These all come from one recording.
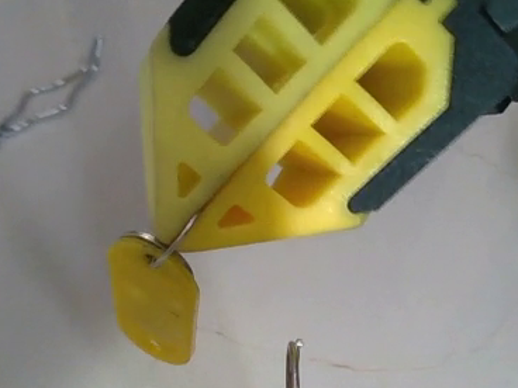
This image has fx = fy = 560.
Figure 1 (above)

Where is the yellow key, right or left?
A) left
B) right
A) left

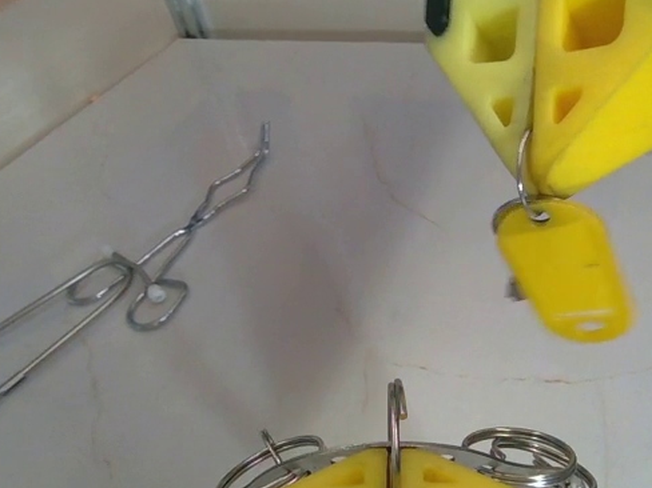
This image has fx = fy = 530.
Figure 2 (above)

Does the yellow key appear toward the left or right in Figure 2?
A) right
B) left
A) right

